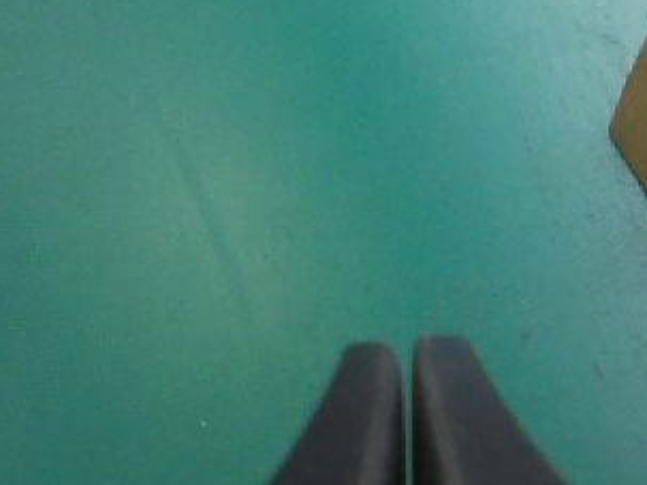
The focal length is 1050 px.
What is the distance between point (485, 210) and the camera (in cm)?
48.8

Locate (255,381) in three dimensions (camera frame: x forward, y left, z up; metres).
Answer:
(0.511, 0.032, -0.065)

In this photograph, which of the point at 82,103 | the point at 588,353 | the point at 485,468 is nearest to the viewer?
the point at 485,468

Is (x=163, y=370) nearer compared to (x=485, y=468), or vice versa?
(x=485, y=468)

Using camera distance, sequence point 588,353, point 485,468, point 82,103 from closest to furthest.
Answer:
1. point 485,468
2. point 588,353
3. point 82,103

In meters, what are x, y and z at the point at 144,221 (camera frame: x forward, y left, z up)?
(0.568, 0.094, 0.012)

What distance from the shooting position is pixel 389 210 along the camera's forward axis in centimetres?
50.9

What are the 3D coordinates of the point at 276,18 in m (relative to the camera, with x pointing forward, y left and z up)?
(0.575, 0.026, 0.124)

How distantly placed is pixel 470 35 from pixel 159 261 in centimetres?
19.8

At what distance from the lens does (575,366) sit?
0.45 m

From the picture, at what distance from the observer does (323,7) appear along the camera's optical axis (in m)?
0.56

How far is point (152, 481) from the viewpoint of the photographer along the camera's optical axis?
1.697ft

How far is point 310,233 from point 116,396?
4.93 inches

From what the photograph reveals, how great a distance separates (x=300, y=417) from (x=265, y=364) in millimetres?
32

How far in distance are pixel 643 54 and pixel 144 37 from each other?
0.30 metres

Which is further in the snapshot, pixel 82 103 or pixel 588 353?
pixel 82 103

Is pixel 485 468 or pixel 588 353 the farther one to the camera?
pixel 588 353

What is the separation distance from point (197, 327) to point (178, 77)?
14.7 cm

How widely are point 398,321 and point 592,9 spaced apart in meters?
0.18

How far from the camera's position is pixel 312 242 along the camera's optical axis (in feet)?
1.71

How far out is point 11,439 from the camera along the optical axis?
55.8 centimetres

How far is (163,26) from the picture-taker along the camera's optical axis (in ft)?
1.99

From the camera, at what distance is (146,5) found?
61.8 centimetres
